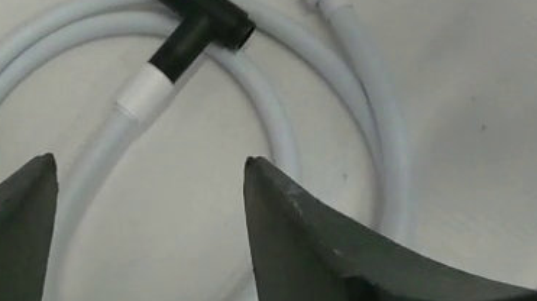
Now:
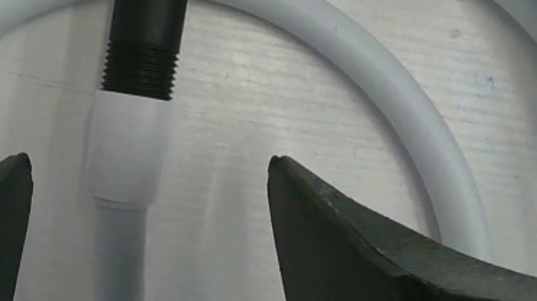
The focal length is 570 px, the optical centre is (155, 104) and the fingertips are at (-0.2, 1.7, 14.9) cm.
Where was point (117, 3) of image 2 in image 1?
[174, 34]
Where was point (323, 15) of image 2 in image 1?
[267, 92]
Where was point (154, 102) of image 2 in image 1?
[163, 79]
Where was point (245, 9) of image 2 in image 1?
[233, 72]
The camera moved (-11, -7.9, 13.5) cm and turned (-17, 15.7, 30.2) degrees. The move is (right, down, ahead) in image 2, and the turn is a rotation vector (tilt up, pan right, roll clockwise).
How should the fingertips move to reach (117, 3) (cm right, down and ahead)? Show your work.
Same point in image 1: (174, 34)
Lens distortion: small
Corrected for the turn = (174, 34) rotated by (17, -15.7, -30.2) degrees = (-75, -105)
Parallax in x = -75 - 117 = -192 px
Pixels from centre = -75 - 155 = -230 px
Depth = (focal length * move right - pixels from centre * move ahead) / parallax = (570 * (-11) - (-230) * 13.5) / (-192) = (-6270 - (-3105)) / (-192) = -3165 / (-192) = 16.5 cm
Right of the camera = (x - centre x) * depth / focal length = (117 - 155) * 16.5 / 570 = -1.1 cm
Down from the camera = (y - centre y) * depth / focal length = (3 - 104) * 16.5 / 570 = -2.9 cm
From the fingertips = (right, down, depth) - fingertips = (-1.1, -2.9, 16.5) - (-0.2, 1.7, 14.9) = (-0.9, -4.6, 1.6) cm
Would the fingertips close on that exact spot? no
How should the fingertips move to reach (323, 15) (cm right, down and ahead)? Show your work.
Same point in image 1: (267, 92)
Lens distortion: small
Corrected for the turn = (267, 92) rotated by (17, -15.7, -30.2) degrees = (49, -92)
Parallax in x = 49 - 323 = -274 px
Pixels from centre = 49 - 155 = -106 px
Depth = (focal length * move right - pixels from centre * move ahead) / parallax = (570 * (-11) - (-106) * 13.5) / (-274) = (-6270 - (-1431)) / (-274) = -4839 / (-274) = 17.7 cm
Right of the camera = (x - centre x) * depth / focal length = (323 - 155) * 17.7 / 570 = 5.2 cm
Down from the camera = (y - centre y) * depth / focal length = (15 - 104) * 17.7 / 570 = -2.8 cm
From the fingertips = (right, down, depth) - fingertips = (5.2, -2.8, 17.7) - (-0.2, 1.7, 14.9) = (5.4, -4.5, 2.8) cm
Would the fingertips close on that exact spot? no
